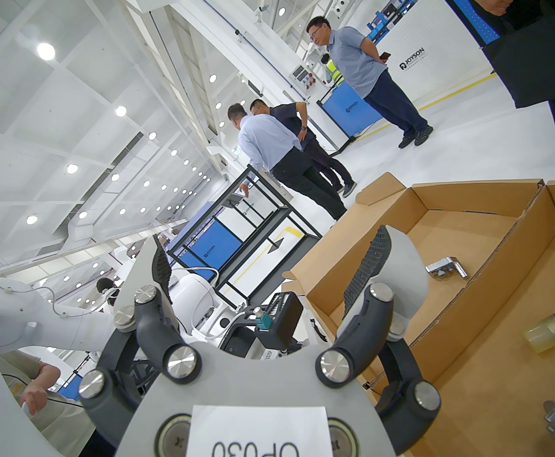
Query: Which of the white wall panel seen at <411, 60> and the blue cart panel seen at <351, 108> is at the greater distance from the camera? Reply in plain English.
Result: Comparing how far the white wall panel seen at <411, 60> and the blue cart panel seen at <351, 108> are from the camera, the farther is the blue cart panel.
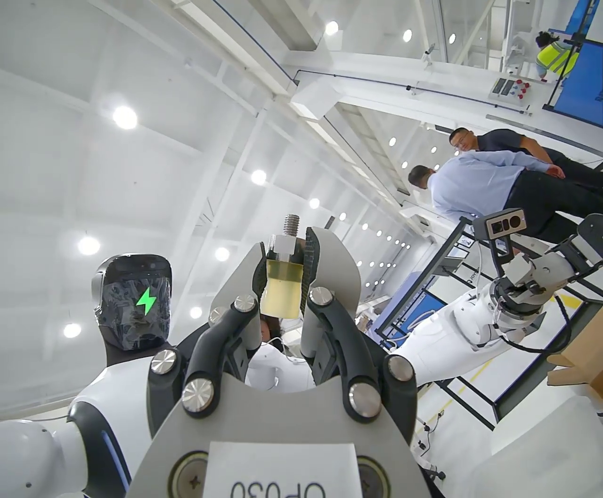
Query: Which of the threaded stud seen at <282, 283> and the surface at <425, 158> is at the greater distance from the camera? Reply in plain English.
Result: Comparing how far the threaded stud seen at <282, 283> and the surface at <425, 158> are from the camera, the farther is the surface at <425, 158>.
